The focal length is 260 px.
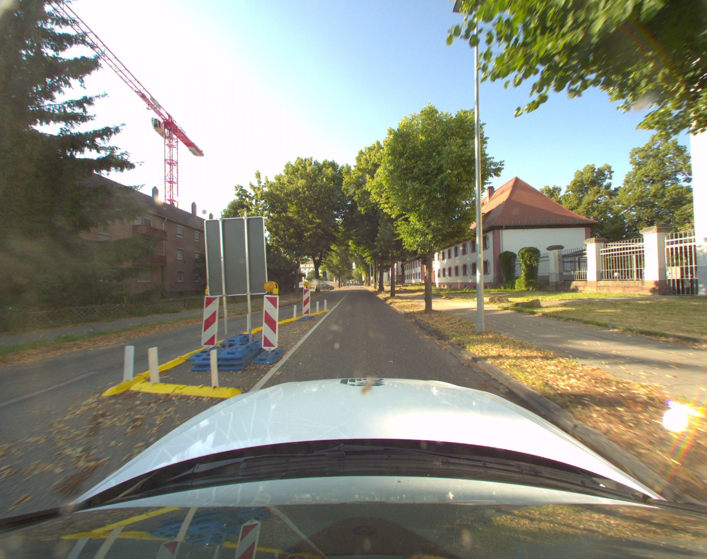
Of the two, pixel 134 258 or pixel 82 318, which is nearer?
pixel 82 318

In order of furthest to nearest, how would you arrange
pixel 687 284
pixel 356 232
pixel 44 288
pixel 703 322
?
pixel 356 232 > pixel 687 284 > pixel 44 288 > pixel 703 322

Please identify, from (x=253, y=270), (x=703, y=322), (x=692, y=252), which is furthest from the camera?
(x=692, y=252)

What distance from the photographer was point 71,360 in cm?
569

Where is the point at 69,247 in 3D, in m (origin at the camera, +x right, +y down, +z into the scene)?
(-13.39, -1.41, 12.28)

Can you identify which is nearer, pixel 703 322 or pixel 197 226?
pixel 703 322

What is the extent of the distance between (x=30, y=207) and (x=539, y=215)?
3901 centimetres

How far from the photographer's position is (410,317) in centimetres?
1094

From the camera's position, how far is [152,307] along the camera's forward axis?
42.8 ft

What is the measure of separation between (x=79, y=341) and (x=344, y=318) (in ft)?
26.3

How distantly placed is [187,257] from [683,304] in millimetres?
42154

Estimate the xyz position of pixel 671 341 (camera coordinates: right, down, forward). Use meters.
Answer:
(6.19, 1.23, 5.23)

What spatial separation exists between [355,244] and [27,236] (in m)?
31.0

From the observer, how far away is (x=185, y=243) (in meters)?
33.7

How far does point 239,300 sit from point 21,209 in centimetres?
1183

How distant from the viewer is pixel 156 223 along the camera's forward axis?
95.1 ft

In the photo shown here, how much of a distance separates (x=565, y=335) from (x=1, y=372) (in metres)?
11.7

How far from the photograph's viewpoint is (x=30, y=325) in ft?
28.7

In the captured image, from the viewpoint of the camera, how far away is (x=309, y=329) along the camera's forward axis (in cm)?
872

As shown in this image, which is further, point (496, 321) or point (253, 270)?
point (496, 321)

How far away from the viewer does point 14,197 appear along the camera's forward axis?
9929 millimetres

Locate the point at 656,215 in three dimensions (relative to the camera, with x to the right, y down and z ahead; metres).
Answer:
(33.71, -6.92, 29.88)

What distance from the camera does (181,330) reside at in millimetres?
9028
